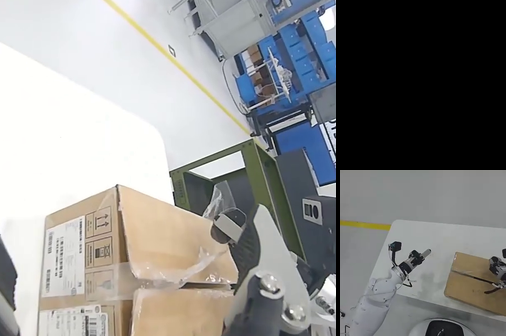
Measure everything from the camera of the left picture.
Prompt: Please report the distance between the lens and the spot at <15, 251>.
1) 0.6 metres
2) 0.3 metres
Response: 2

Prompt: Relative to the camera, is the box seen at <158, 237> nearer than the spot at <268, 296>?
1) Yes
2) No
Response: 2

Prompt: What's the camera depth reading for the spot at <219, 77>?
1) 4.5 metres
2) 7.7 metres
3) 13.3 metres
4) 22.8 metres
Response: 1

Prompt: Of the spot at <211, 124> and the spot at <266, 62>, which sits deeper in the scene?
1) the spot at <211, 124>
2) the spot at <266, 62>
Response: 2

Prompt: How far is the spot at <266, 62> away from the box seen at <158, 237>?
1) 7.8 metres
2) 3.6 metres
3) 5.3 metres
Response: 3

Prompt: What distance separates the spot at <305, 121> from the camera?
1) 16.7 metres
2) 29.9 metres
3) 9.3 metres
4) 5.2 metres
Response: 4

